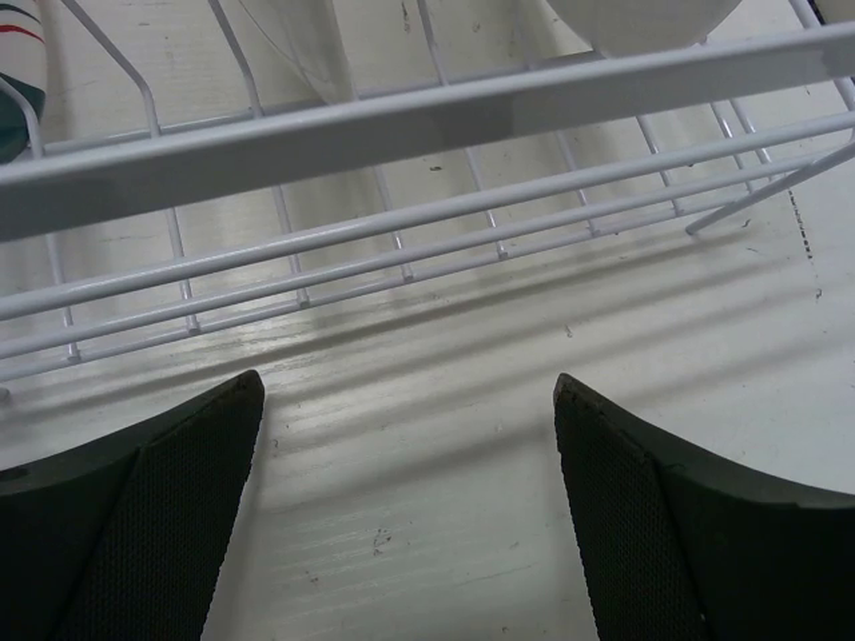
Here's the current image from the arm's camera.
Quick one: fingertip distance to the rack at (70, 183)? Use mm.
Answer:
99 millimetres
